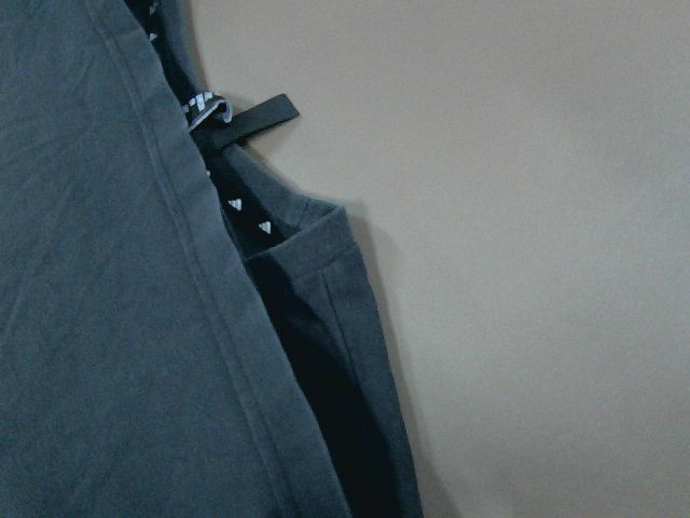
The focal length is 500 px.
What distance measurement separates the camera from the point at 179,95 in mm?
242

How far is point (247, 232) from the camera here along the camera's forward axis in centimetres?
20.5

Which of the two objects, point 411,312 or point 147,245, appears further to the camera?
point 147,245

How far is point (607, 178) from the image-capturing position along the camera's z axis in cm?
17.4

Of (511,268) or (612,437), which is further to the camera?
(511,268)

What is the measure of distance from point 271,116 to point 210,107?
0.027 meters

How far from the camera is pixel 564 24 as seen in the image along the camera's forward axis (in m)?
0.199

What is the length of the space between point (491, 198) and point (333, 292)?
68 millimetres

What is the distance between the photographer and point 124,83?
0.800 feet

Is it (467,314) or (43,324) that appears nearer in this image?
(467,314)

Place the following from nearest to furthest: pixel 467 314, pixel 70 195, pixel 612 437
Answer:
pixel 612 437
pixel 467 314
pixel 70 195

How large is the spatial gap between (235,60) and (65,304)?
0.138 metres

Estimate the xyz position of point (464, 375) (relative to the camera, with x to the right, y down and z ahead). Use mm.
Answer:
(40, 39, 167)

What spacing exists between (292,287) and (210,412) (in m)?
0.053

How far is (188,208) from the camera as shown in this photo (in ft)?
0.677

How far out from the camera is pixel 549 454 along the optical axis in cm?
15.2

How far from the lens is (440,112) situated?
20.2cm

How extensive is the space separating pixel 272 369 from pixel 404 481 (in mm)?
57

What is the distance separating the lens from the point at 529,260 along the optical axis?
0.173 metres

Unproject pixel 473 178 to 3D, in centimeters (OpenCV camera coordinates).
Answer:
(4.8, -3.0, 18.9)

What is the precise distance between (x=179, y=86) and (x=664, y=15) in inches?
8.28

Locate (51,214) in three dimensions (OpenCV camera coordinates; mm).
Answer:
(-136, -20, 229)

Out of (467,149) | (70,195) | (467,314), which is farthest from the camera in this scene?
(70,195)
